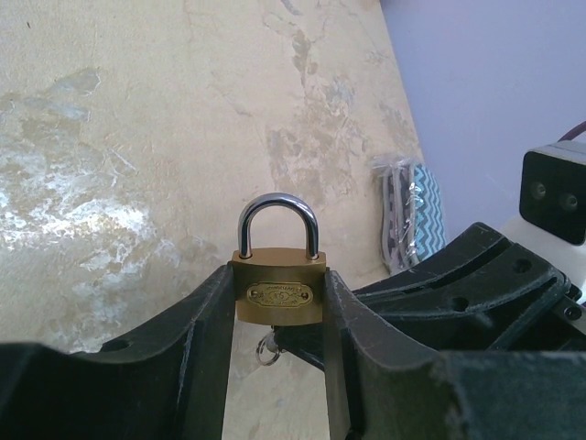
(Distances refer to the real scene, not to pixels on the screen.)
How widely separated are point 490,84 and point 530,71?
0.06m

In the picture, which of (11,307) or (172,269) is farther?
(172,269)

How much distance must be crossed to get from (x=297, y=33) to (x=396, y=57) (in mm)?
310

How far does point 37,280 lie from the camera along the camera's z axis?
0.18 metres

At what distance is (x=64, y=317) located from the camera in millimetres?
188

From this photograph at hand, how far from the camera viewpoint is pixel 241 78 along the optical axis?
32.4cm

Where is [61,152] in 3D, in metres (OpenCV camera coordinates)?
(-0.135, -0.040, 0.202)

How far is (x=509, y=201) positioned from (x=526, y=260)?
0.52 metres

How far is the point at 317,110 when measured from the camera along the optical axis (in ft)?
1.34

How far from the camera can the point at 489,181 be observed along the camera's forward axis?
619 mm

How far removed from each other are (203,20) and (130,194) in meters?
0.17

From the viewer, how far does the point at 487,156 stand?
0.61 meters

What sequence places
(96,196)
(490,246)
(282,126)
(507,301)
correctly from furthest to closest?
(282,126) > (96,196) > (490,246) > (507,301)

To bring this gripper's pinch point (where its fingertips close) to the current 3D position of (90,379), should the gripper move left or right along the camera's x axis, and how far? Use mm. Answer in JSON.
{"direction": "left", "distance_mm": 19}

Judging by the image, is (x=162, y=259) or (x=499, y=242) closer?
(x=499, y=242)

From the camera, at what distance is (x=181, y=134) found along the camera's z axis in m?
0.27

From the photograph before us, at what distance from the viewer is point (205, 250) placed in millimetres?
261

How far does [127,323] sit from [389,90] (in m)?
0.52

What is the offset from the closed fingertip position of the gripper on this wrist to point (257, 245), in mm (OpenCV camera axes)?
(-26, -6, 152)

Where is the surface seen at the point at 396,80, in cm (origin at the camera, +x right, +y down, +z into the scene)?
(16.8, -24.5, 61.0)

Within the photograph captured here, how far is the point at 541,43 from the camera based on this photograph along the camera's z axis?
540mm

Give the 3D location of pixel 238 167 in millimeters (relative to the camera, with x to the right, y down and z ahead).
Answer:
(-51, -47, 301)

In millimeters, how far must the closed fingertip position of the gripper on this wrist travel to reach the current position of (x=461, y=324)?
83

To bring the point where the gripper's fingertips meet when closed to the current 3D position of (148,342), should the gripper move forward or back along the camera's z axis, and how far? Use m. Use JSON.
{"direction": "back", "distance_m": 0.070}

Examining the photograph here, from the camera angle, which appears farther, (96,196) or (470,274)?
(96,196)

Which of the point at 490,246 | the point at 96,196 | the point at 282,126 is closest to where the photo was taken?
the point at 490,246

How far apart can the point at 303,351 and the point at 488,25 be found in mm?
642
